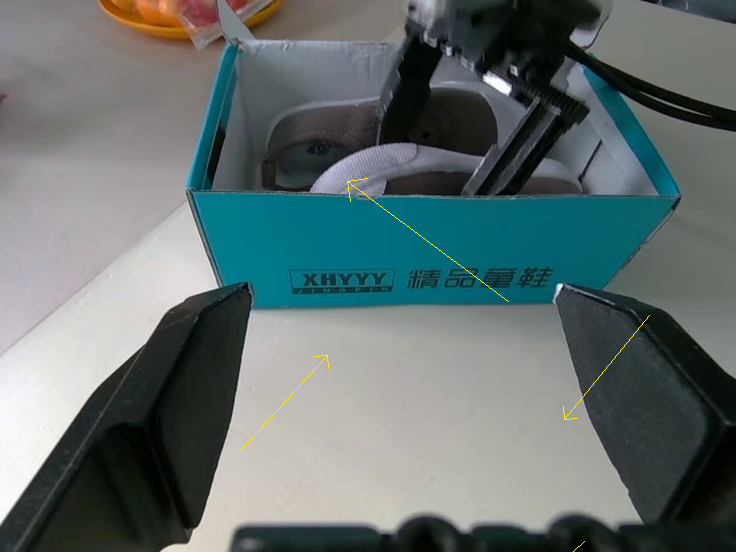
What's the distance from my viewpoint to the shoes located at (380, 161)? around 8.8 inches
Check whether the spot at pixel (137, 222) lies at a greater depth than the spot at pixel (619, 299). yes
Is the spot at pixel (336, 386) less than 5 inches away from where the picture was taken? no
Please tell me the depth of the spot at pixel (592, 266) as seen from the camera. around 8.9 inches
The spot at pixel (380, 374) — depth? around 9.0 inches
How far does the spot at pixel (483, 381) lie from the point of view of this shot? around 8.9 inches
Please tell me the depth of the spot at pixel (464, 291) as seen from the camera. around 9.5 inches
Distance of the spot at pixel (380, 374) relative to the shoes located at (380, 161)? around 4.2 inches
